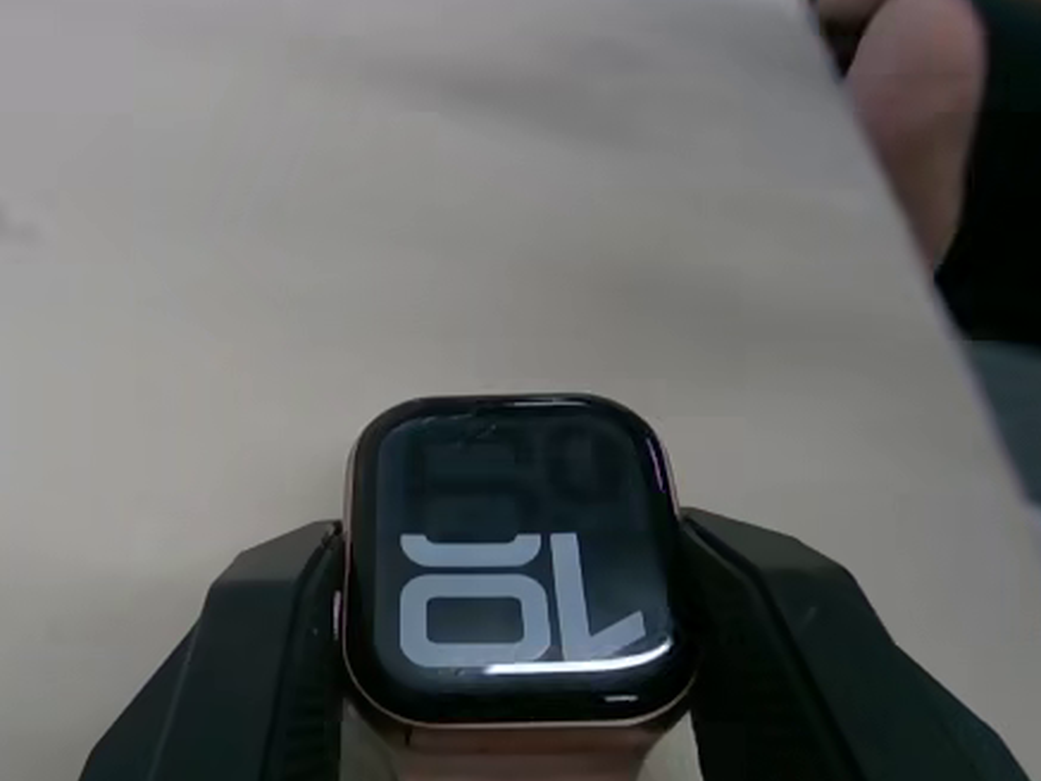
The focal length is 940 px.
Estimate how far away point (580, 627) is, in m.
0.09
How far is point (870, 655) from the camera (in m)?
0.07
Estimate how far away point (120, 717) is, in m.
0.07
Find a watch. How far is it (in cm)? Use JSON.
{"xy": [515, 622], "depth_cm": 8.8}
